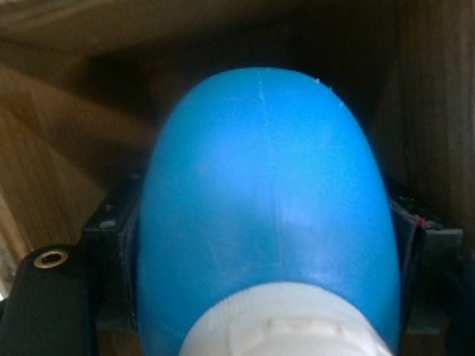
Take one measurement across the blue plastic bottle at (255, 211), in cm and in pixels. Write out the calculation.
True span: about 5.4 cm
Edge pixels: (142, 216), (388, 206)
Span in pixels = sqrt((388 - 142)^2 + (216 - 206)^2) = 246 px
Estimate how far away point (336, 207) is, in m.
0.070
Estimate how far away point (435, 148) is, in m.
0.093
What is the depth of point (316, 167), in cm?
7.2
